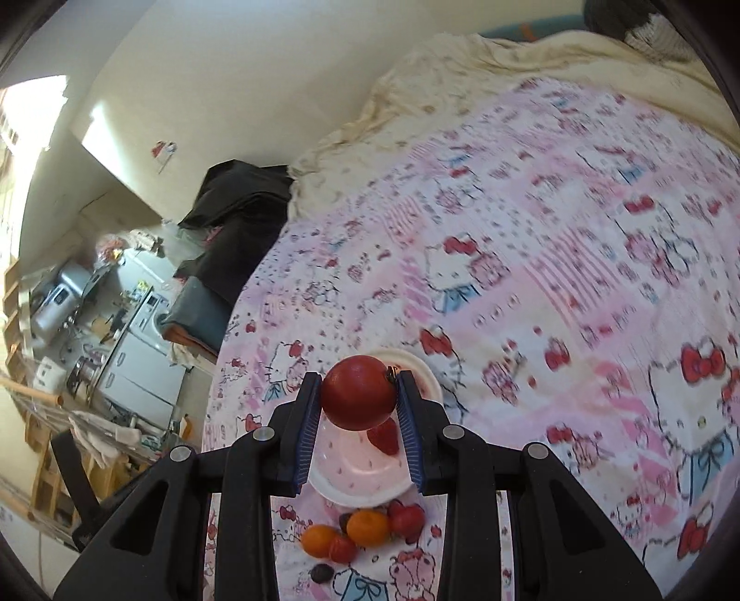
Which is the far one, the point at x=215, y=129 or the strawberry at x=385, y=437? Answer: The point at x=215, y=129
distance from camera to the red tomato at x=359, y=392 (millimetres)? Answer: 103 mm
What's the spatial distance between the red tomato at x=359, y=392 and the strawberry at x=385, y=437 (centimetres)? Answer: 21.1 cm
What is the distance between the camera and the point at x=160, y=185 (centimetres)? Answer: 135.0 cm
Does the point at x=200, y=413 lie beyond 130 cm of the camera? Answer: Yes
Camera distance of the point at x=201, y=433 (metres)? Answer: 1.640 m
